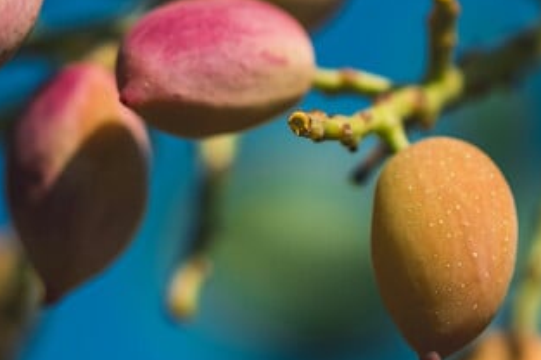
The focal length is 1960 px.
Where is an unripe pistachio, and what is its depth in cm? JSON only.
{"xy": [76, 177], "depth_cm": 17.0}
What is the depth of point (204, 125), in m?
0.163
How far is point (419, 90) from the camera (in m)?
0.176
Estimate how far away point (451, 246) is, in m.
0.160
